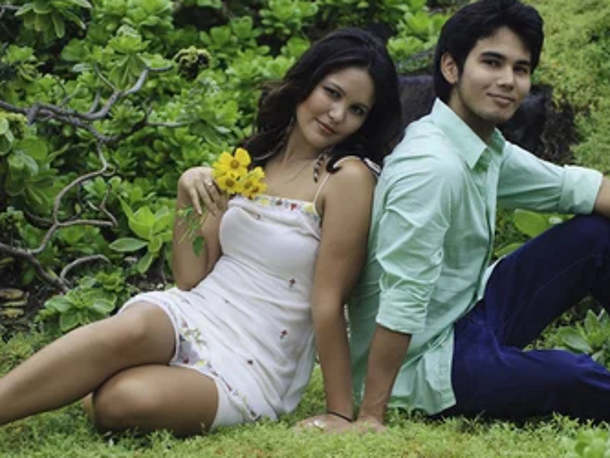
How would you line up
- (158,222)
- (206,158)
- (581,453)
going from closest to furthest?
(581,453)
(158,222)
(206,158)

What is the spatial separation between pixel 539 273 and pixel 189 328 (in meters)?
1.06

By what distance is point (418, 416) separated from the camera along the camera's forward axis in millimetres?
4021

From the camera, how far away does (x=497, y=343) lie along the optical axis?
3.99 meters

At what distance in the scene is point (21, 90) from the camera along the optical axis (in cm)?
612

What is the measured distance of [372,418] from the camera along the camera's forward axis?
3834 millimetres

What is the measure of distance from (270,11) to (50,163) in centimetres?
179

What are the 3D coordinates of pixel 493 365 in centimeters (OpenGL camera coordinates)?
(54, -39, -391)

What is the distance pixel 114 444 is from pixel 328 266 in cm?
78

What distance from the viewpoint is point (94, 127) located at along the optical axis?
223 inches

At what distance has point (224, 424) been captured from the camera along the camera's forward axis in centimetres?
390

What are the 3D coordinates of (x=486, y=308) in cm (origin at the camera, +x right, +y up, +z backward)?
(54, -24, -410)

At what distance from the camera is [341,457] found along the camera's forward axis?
351 centimetres

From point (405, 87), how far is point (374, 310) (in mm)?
2616

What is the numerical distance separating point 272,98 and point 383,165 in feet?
1.34

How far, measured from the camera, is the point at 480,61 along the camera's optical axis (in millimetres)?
4012

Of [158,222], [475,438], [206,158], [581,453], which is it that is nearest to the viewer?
[581,453]

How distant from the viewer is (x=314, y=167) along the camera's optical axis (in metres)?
4.10

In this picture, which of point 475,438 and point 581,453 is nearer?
point 581,453

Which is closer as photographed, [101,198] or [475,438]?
[475,438]

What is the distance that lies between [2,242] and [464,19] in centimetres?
220

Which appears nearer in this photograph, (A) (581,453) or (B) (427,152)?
(A) (581,453)

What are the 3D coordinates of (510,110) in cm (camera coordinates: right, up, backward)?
(60, 35, -405)
